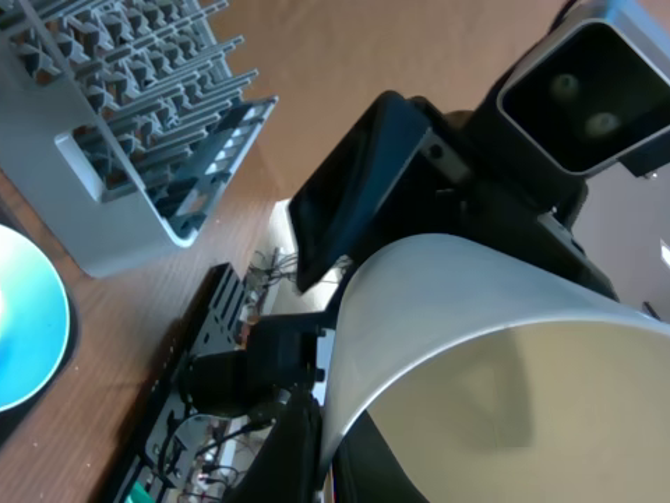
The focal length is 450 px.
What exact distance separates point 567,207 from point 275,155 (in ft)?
2.55

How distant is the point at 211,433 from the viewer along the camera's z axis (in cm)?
51.0

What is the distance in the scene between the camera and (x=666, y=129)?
5.59 inches

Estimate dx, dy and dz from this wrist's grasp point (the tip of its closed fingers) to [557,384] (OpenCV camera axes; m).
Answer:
(0.059, -0.001, 0.017)

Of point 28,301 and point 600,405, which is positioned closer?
point 600,405

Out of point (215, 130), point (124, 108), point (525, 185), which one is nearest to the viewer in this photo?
point (525, 185)

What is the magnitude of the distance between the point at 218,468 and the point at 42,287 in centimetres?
30.4

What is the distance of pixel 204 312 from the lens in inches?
22.05

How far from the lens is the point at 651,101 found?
139mm

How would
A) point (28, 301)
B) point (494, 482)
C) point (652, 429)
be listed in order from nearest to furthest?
point (652, 429)
point (494, 482)
point (28, 301)

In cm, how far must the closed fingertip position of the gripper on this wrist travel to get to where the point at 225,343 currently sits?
51.4

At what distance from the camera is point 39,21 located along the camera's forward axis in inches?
11.59

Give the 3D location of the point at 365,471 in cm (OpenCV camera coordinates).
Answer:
(0.4, 3.1, 6.3)

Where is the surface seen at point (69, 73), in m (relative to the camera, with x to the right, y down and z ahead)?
(-0.190, -0.127, 0.314)

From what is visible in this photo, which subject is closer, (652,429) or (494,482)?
(652,429)

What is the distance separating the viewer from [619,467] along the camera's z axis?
0.10 m

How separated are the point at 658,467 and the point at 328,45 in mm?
808

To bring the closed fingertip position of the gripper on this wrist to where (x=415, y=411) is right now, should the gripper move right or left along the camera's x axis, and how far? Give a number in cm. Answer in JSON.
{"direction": "right", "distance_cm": 2.6}

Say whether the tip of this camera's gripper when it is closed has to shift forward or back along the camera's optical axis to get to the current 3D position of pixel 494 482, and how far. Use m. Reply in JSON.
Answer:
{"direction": "forward", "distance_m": 0.021}

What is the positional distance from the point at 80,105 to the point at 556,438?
1.164 ft

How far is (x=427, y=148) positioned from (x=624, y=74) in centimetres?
6.7

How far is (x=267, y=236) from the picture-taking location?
85.2 cm

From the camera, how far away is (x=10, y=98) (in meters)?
0.32

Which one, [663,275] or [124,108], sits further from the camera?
[663,275]

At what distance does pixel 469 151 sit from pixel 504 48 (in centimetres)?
72.5

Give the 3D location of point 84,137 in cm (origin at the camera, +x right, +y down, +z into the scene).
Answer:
(-20.1, -9.1, 35.4)

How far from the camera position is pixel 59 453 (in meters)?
0.34
